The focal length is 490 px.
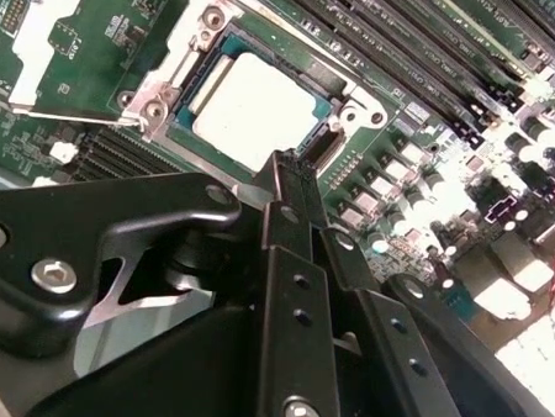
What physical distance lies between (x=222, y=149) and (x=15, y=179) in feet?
0.33

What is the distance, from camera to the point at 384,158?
229 millimetres

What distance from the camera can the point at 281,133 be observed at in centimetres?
21.2

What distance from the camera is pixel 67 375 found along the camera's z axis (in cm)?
6.8

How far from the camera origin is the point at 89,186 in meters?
0.09

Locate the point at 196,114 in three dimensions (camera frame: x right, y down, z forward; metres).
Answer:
(-0.035, -0.040, 0.207)

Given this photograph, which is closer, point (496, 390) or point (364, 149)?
point (496, 390)

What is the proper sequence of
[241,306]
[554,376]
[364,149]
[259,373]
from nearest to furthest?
[259,373]
[241,306]
[364,149]
[554,376]

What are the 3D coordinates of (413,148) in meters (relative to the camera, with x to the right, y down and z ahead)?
(0.061, -0.027, 0.221)

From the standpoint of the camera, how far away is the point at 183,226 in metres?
0.10

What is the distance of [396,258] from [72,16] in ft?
0.63

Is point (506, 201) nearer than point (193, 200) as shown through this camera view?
No

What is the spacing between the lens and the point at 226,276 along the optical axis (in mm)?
112

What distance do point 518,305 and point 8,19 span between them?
0.26m

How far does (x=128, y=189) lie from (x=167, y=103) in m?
0.12

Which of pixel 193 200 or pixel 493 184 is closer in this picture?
pixel 193 200

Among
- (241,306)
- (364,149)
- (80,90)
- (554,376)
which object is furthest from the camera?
(554,376)

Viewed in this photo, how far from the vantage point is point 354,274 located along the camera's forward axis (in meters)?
0.11

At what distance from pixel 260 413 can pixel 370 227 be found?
195mm

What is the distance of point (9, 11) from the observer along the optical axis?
0.19 metres

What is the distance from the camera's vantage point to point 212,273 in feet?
0.36

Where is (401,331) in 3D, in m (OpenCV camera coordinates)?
(0.023, 0.023, 0.094)

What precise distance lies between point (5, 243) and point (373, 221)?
199 millimetres
